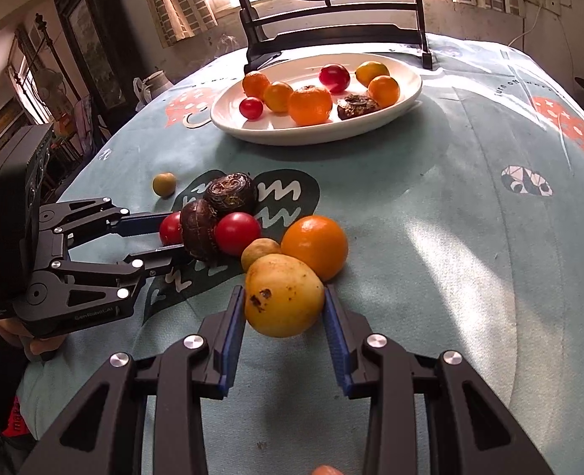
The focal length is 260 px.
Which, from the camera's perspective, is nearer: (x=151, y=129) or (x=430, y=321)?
(x=430, y=321)

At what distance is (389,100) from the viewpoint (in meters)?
0.221

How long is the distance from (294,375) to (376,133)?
8.45 inches

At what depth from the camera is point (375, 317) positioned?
0.127 meters

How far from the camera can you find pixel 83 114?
1.278 m

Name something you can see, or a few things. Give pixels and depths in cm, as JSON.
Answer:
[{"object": "spotted yellow fruit", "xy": [283, 296], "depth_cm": 10.1}, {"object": "orange", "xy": [315, 245], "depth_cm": 13.4}]

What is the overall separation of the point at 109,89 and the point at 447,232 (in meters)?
1.942

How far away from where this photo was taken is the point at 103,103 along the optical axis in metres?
1.306

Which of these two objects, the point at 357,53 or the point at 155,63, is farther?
the point at 155,63

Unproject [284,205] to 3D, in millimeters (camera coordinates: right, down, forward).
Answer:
(-6, -24, 194)

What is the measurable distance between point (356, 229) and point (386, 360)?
0.352 ft

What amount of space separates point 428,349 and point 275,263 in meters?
0.088

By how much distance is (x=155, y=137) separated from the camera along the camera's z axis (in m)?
0.350

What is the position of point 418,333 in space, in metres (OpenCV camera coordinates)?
(0.065, 0.050, 0.114)

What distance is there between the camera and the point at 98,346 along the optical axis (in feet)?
0.516

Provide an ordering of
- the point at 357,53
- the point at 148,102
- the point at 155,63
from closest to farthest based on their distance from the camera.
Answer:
the point at 357,53, the point at 148,102, the point at 155,63

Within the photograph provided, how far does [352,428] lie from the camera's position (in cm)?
9.6

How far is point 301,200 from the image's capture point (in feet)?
0.632
